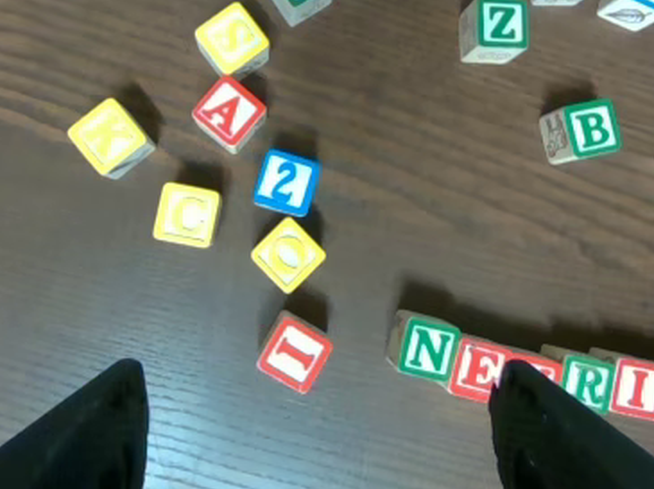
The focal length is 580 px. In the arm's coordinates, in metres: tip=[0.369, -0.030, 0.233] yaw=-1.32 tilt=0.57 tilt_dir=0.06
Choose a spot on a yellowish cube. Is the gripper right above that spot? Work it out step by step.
Yellowish cube: at (230, 36)
Going straight down, the gripper lands at: (264, 290)
Offset right in the image: about -0.022 m
Offset up in the image: about 0.138 m
Image right, in the arm's axes = (cos(yaw), sin(yaw)) = (cos(-1.32), sin(-1.32)) = (0.248, -0.969)
Image up, in the arm's axes = (-sin(yaw), cos(yaw)) = (0.969, 0.248)
Move = offset right * image right + offset up * image up = -0.022 * (0.248, -0.969) + 0.138 * (0.969, 0.248) = (0.128, 0.056) m
Goal = tip + move = (0.369, -0.030) + (0.128, 0.056) = (0.497, 0.026) m
Length of the move = sqrt(0.128^2 + 0.056^2) = 0.140 m
Lined up (within 0.02 m)? 0.140 >= 0.02, so no
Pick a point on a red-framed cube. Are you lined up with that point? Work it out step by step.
Red-framed cube: at (298, 348)
Going straight down, the gripper lands at: (264, 290)
Offset right in the image: about 0.017 m
Offset up in the image: about -0.027 m
Image right, in the arm's axes = (cos(yaw), sin(yaw)) = (cos(-1.32), sin(-1.32)) = (0.248, -0.969)
Image up, in the arm's axes = (-sin(yaw), cos(yaw)) = (0.969, 0.248)
Move = offset right * image right + offset up * image up = 0.017 * (0.248, -0.969) + (-0.027) * (0.969, 0.248) = (-0.022, -0.023) m
Goal = tip + move = (0.369, -0.030) + (-0.022, -0.023) = (0.347, -0.053) m
Length of the move = sqrt((-0.022)^2 + (-0.023)^2) = 0.032 m
Lined up (within 0.02 m)? 0.032 >= 0.02, so no
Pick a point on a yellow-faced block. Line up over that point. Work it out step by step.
Yellow-faced block: at (289, 257)
Going straight down, the gripper lands at: (264, 290)
Offset right in the image: about 0.011 m
Offset up in the image: about 0.020 m
Image right, in the arm's axes = (cos(yaw), sin(yaw)) = (cos(-1.32), sin(-1.32)) = (0.248, -0.969)
Image up, in the arm's axes = (-sin(yaw), cos(yaw)) = (0.969, 0.248)
Move = offset right * image right + offset up * image up = 0.011 * (0.248, -0.969) + 0.020 * (0.969, 0.248) = (0.022, -0.006) m
Goal = tip + move = (0.369, -0.030) + (0.022, -0.006) = (0.391, -0.036) m
Length of the move = sqrt(0.022^2 + (-0.006)^2) = 0.023 m
Lined up already (within 0.02 m)? 0.023 >= 0.02, so no
